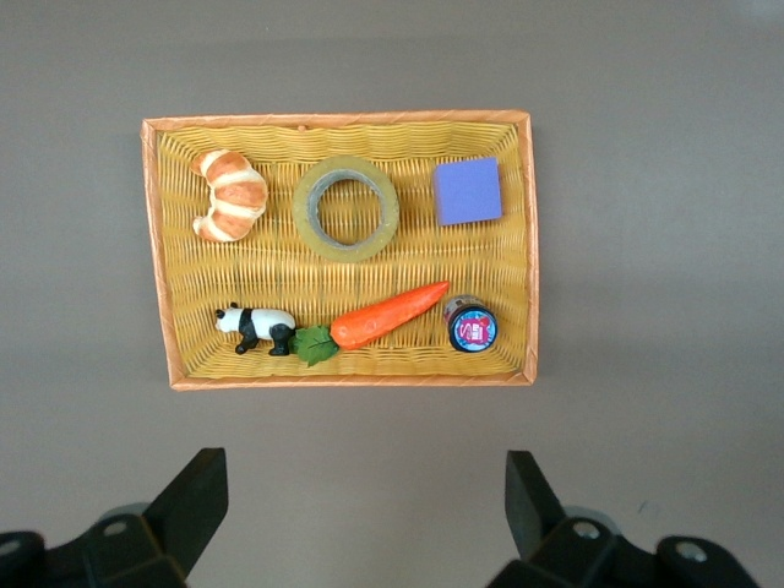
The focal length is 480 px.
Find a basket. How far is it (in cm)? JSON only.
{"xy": [267, 270], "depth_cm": 54.8}
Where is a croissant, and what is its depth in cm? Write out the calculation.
Position in the image: (238, 186)
Opposite edges: (228, 150), (232, 241)
Apparent size = sqrt((232 - 228)^2 + (241 - 150)^2) = 91 px
True size ≈ 9.5 cm
Distance = focal length * true size / apparent size = 480 * 9.5 / 91 = 50.1 cm
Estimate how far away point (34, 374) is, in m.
0.568
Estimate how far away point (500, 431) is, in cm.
57.6
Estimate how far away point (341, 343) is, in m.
0.524
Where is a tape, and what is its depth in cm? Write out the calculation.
Position in the image: (338, 168)
Opposite edges: (293, 208), (398, 208)
Apparent size = 398 - 293 = 105 px
True size ≈ 10.9 cm
Distance = focal length * true size / apparent size = 480 * 10.9 / 105 = 49.8 cm
